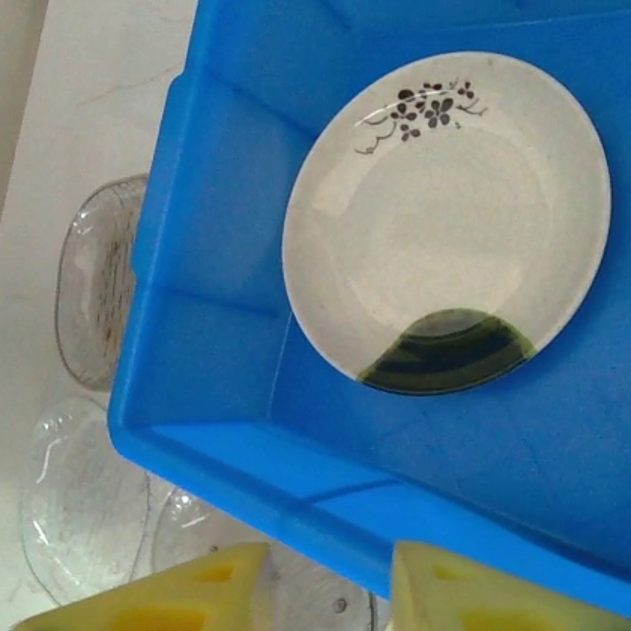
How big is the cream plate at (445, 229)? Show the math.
Physical size ≈ 14.7 cm
Edge pixels: (446, 56), (446, 391)
Size in the image = 391 - 56 = 335 px
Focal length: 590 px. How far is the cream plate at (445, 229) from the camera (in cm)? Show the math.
Distance from the camera = focal length * physical size / size in the image = 590 * 14.7 / 335 = 25.9 cm
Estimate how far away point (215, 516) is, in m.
0.35
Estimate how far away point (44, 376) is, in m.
0.47
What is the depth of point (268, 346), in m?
0.32
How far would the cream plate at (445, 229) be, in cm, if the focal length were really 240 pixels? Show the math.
Distance from the camera = focal length * physical size / size in the image = 240 * 14.7 / 335 = 10.5 cm
